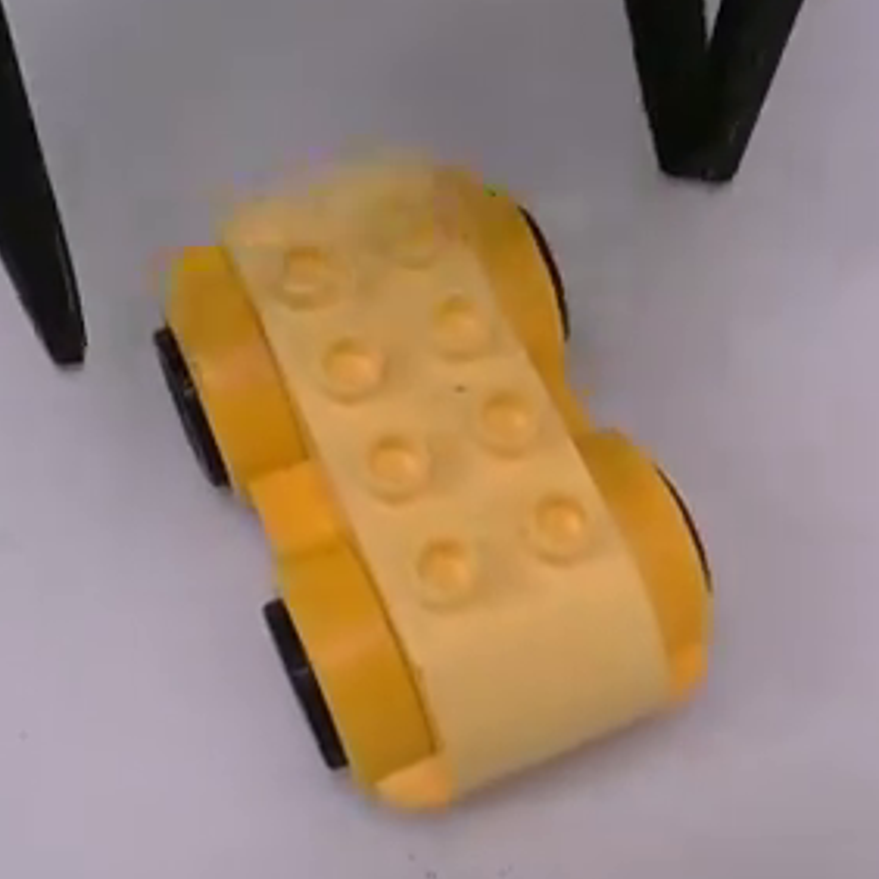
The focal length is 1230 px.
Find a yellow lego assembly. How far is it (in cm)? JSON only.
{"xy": [490, 606], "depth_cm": 15.6}
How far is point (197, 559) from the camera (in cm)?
19.9
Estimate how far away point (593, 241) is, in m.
0.217
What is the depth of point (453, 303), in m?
0.168
